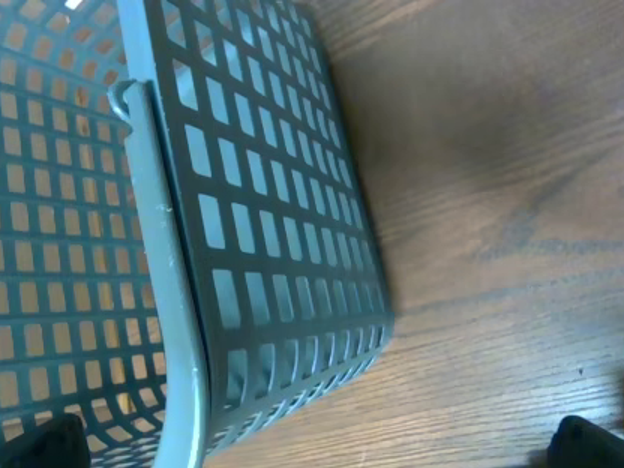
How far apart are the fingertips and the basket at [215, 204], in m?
0.128

